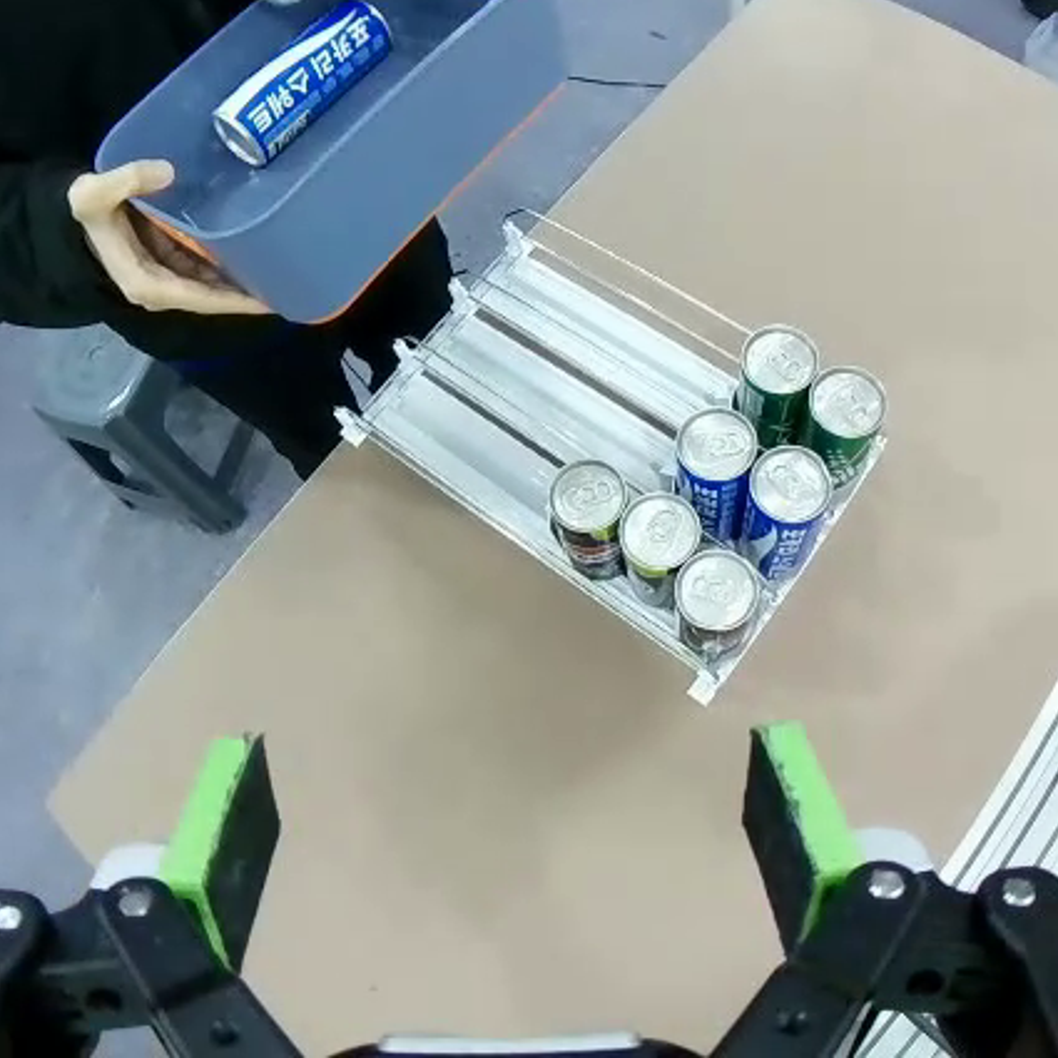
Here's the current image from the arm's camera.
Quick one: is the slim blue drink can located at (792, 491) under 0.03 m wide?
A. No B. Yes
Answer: A
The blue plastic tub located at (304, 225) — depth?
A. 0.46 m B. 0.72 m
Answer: A
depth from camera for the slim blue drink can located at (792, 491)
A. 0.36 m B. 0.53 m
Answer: B
